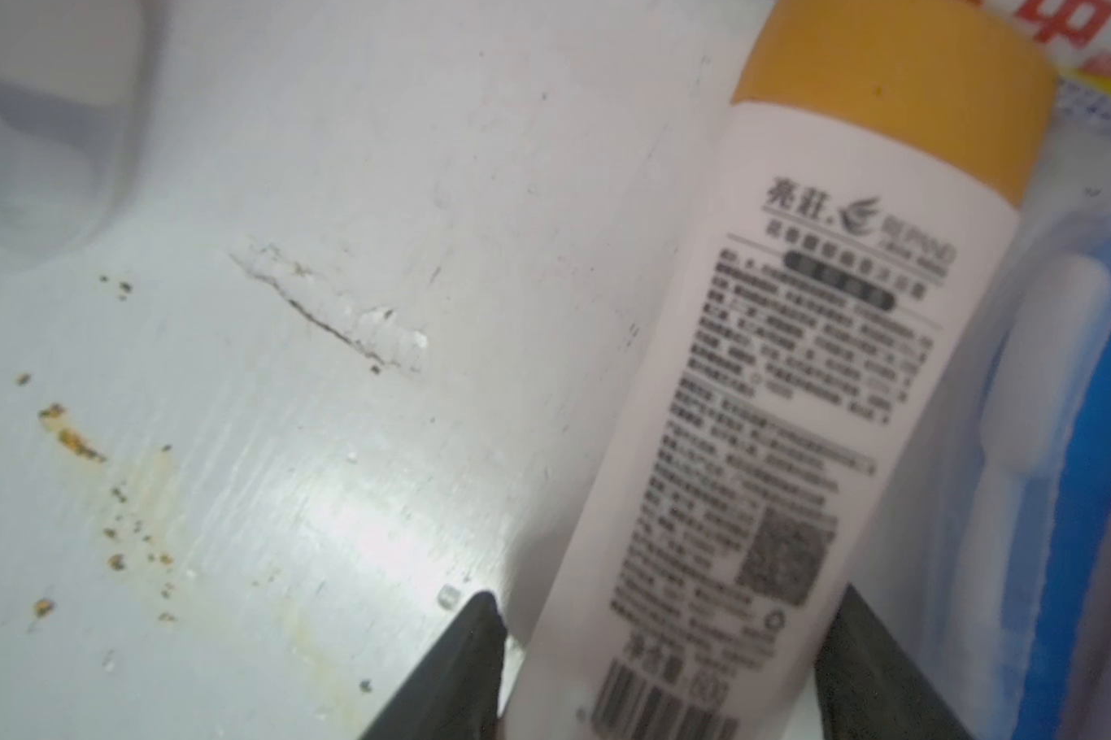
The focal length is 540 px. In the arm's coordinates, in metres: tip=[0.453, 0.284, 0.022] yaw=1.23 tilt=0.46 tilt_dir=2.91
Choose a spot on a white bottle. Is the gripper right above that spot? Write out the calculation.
White bottle: pixel (895, 94)
Spot straight below the gripper: (630, 616)
Error right in the image ≈ 0.031 m
Error up in the image ≈ 0.074 m
Image right, in the arm's axes = (cos(yaw), sin(yaw)) = (cos(1.23), sin(1.23)) = (0.334, 0.942)
Image up, in the arm's axes = (-sin(yaw), cos(yaw)) = (-0.942, 0.334)
Move = error right * image right + error up * image up = 0.031 * (0.334, 0.942) + 0.074 * (-0.942, 0.334) = (-0.059, 0.054) m
New position = tip + move = (0.453, 0.284) + (-0.059, 0.054) = (0.394, 0.338) m
Length of the move = sqrt((-0.059)^2 + 0.054^2) = 0.080 m
Lined up (within 0.02 m)? 0.080 >= 0.02, so no
